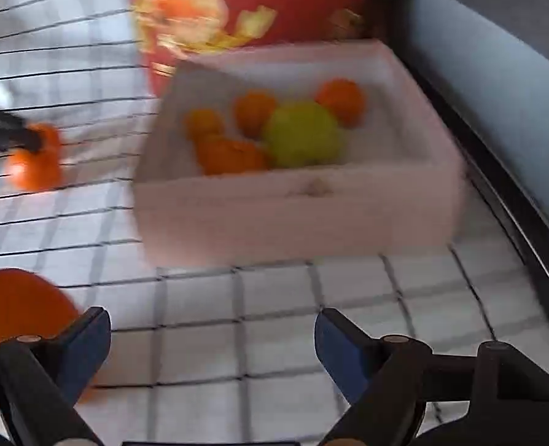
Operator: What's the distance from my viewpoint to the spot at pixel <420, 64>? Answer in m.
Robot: 0.410
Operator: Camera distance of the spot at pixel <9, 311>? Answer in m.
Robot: 0.180
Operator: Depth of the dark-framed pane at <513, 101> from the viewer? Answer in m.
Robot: 0.262
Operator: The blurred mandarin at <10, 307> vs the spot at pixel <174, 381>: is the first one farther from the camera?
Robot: no
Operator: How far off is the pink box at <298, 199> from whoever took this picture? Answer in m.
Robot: 0.257
